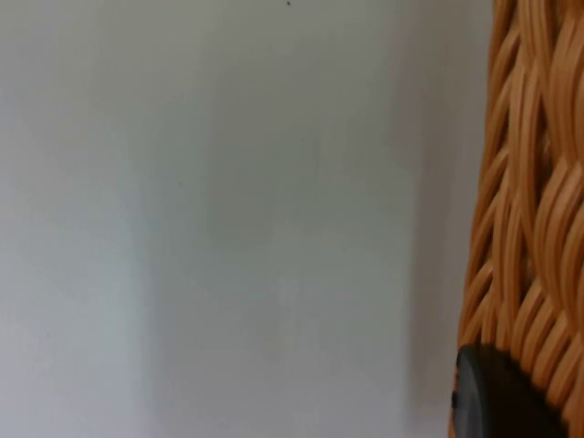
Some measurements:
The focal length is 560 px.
What's the camera's distance to the surface at (90, 125)?
[A] 166 millimetres
[B] 251 millimetres
Answer:
[A]
Kindly provide the distance between the surface at (296, 360) and the surface at (307, 116).
[A] 20 millimetres
[B] 91 millimetres
[C] 42 millimetres
Answer:
[B]
Which is closest to the camera between the surface at (438, 409) and the surface at (256, 264)?
[A] the surface at (438, 409)
[B] the surface at (256, 264)
Answer:
[B]
What's the length of the vector from the surface at (98, 187) to the surface at (256, 264)?
[A] 119 millimetres
[B] 245 millimetres
[C] 501 millimetres
[D] 58 millimetres
Answer:
[D]
Which object has the greater depth, the surface at (98, 187) or the surface at (296, 360)?
[A] the surface at (98, 187)
[B] the surface at (296, 360)
Answer:
[B]
